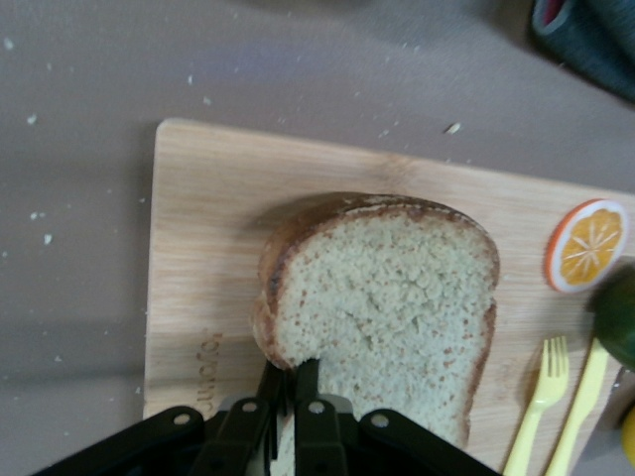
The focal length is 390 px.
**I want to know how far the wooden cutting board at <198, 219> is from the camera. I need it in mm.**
~154 mm

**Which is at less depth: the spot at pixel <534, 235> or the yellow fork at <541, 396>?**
the spot at pixel <534, 235>

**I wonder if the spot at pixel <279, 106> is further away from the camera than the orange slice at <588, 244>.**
no

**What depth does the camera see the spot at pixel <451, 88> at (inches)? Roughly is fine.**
~7 in

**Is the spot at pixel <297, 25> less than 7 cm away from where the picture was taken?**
no

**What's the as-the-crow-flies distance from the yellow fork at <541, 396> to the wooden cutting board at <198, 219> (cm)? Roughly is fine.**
~24 cm

